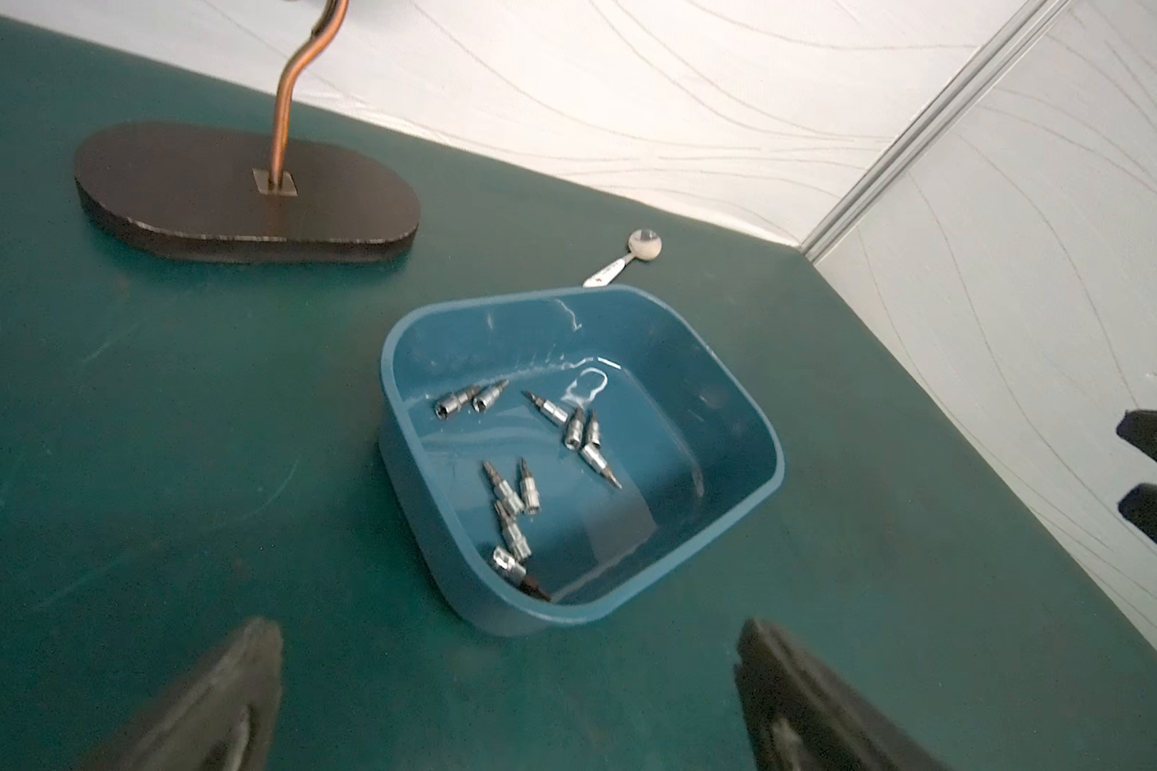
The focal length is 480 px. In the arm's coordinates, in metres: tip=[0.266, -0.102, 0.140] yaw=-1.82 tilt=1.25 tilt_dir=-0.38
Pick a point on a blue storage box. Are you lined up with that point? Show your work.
Blue storage box: pixel (600, 348)
Spot straight below the gripper: (379, 754)
Error right in the picture ≈ 0.122 m
Error up in the picture ≈ 0.246 m
Picture right, in the arm's axes = (cos(yaw), sin(yaw)) = (cos(-1.82), sin(-1.82)) = (-0.247, -0.969)
Picture up, in the arm's axes = (-sin(yaw), cos(yaw)) = (0.969, -0.247)
Move = error right · picture right + error up · picture up = 0.122 · (-0.247, -0.969) + 0.246 · (0.969, -0.247) = (0.208, -0.179) m
Goal = tip + move = (0.266, -0.102) + (0.208, -0.179) = (0.474, -0.281) m
Length of the move = √(0.208² + (-0.179)²) = 0.274 m
Lined up (within 0.02 m)? 0.274 ≥ 0.02, so no
